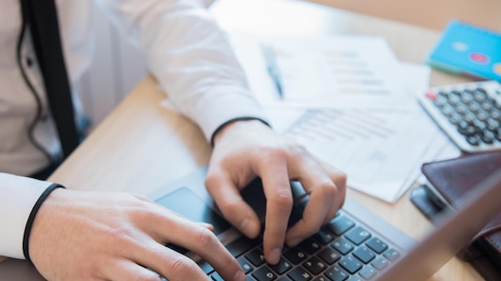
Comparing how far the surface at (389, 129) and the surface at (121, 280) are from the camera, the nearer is the surface at (121, 280).
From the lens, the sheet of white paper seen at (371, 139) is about 82.4 centimeters away.
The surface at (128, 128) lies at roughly 80.1 centimeters from the camera.
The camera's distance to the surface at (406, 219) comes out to 72.1 centimeters.
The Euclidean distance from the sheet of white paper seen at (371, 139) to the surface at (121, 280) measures 35.3 centimeters.
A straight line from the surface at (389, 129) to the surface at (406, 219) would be 15.3 centimeters long.
